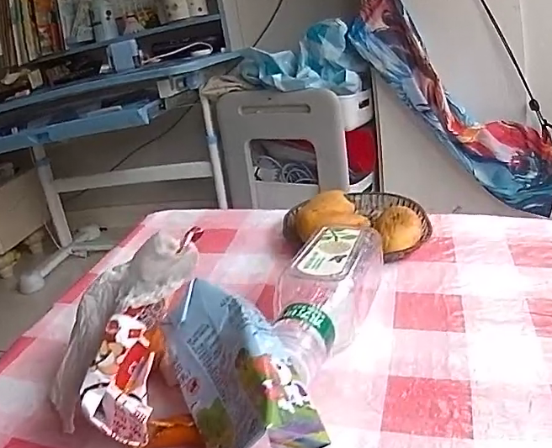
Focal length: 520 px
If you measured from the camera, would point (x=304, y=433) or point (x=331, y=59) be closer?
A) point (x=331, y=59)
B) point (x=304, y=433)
B
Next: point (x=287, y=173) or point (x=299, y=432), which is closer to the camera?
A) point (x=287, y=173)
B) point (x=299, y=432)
B
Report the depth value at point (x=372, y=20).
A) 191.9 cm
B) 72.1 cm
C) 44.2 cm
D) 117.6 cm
D
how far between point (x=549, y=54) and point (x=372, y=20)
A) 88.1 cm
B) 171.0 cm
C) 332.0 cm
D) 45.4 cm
D
